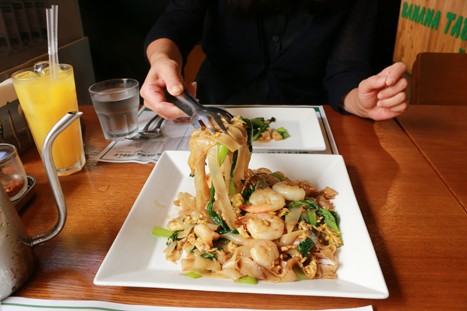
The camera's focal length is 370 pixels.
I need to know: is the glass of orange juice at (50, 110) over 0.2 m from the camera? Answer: Yes
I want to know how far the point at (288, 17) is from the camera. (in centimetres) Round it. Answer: Around 81 cm
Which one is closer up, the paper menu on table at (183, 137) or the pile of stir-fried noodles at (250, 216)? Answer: The pile of stir-fried noodles
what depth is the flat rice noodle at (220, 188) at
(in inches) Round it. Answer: Around 17 in
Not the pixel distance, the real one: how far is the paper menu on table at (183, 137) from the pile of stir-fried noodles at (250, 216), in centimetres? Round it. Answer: Around 25 cm
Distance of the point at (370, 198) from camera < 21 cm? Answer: No
